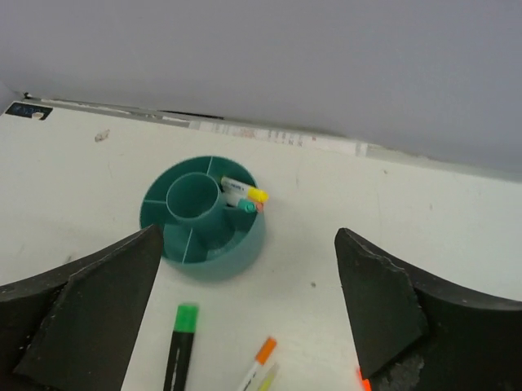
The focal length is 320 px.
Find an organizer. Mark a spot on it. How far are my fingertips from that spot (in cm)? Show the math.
Where the fingertips would meet: at (247, 235), depth: about 14.9 cm
Organizer: at (213, 239), depth: about 40.0 cm
Forward = object depth - fingertip depth = 40.0 - 14.9 = 25.1 cm
Right of the fingertips: about -5.4 cm
Down from the fingertips: about 3.3 cm
Total distance = sqrt(forward^2 + right^2 + down^2) = sqrt(25.1^2 + (-5.4)^2 + 3.3^2) = 25.9 cm
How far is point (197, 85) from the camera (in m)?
0.55
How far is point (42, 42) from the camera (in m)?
0.56
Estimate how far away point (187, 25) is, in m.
0.45
